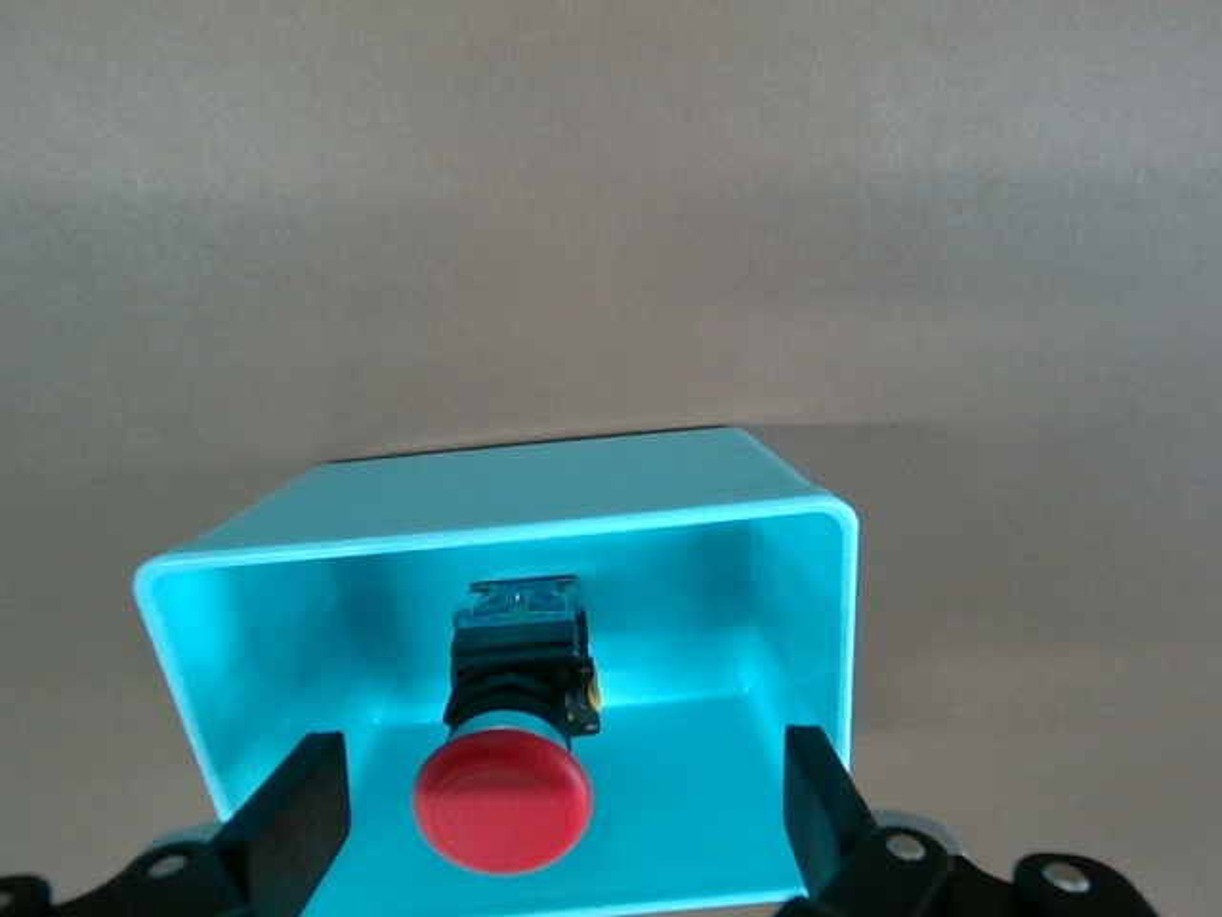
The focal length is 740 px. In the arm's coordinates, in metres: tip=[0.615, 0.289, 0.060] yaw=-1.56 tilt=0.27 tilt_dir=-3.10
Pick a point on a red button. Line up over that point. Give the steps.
Red button: at (505, 805)
Where the gripper would land: (570, 746)
Error right in the image ≈ -0.014 m
Error up in the image ≈ -0.007 m
Image right, in the arm's axes = (cos(yaw), sin(yaw)) = (cos(-1.56), sin(-1.56)) = (0.011, -1.000)
Image up, in the arm's axes = (-sin(yaw), cos(yaw)) = (1.000, 0.011)
Move = error right * image right + error up * image up = -0.014 * (0.011, -1.000) + (-0.007) * (1.000, 0.011) = (-0.007, 0.014) m
Goal = tip + move = (0.615, 0.289) + (-0.007, 0.014) = (0.608, 0.303) m
Distance to move = sqrt((-0.007)^2 + 0.014^2) = 0.016 m
Lined up before moving (within 0.02 m)? 0.016 < 0.02, so yes
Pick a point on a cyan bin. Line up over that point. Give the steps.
Cyan bin: at (823, 575)
Where the gripper would land: (570, 746)
Error right in the image ≈ 0.056 m
Error up in the image ≈ 0.036 m
Image right, in the arm's axes = (cos(yaw), sin(yaw)) = (cos(-1.56), sin(-1.56)) = (0.011, -1.000)
Image up, in the arm's axes = (-sin(yaw), cos(yaw)) = (1.000, 0.011)
Move = error right * image right + error up * image up = 0.056 * (0.011, -1.000) + 0.036 * (1.000, 0.011) = (0.037, -0.056) m
Goal = tip + move = (0.615, 0.289) + (0.037, -0.056) = (0.652, 0.233) m
Distance to move = sqrt(0.037^2 + (-0.056)^2) = 0.067 m
Lined up before moving (within 0.02 m)? 0.067 >= 0.02, so no
